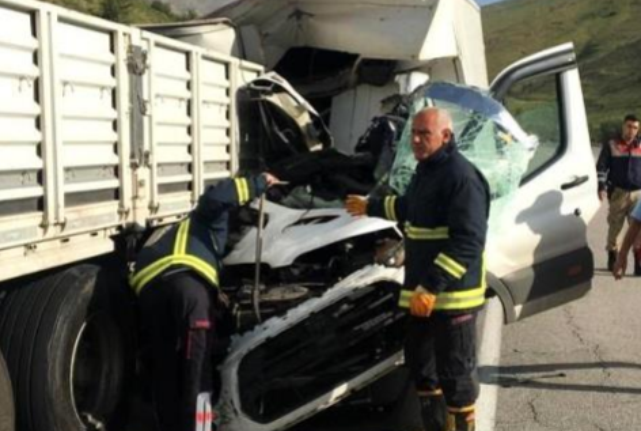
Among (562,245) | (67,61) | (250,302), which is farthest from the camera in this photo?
(562,245)

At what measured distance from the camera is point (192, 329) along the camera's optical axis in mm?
4256

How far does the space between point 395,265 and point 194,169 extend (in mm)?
1484

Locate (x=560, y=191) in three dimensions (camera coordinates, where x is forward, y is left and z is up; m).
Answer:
(5.76, -1.58, 0.16)

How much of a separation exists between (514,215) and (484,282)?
109 centimetres

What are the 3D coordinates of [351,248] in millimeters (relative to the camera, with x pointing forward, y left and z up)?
(4982, -173, -184)

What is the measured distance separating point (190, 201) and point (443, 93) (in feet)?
5.57

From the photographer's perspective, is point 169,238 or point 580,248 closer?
point 169,238

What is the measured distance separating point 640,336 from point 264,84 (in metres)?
3.68

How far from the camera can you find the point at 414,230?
14.5 ft

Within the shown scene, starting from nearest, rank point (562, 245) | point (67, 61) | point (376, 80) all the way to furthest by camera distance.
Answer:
point (67, 61) < point (562, 245) < point (376, 80)

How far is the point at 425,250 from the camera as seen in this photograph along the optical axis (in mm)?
4384

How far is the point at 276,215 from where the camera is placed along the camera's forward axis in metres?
5.15

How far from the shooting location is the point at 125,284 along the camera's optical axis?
15.1 feet

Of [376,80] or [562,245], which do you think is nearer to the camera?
[562,245]

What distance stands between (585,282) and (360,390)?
1.82 m

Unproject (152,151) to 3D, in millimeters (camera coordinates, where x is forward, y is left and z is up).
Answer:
(4797, 914, 348)

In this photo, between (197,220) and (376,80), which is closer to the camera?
(197,220)

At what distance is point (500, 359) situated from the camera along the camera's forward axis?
21.4 ft

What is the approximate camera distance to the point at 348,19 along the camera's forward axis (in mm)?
6583

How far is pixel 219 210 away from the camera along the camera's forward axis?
4.48 metres

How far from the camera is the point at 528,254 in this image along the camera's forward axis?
550 cm

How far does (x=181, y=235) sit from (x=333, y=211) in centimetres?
101
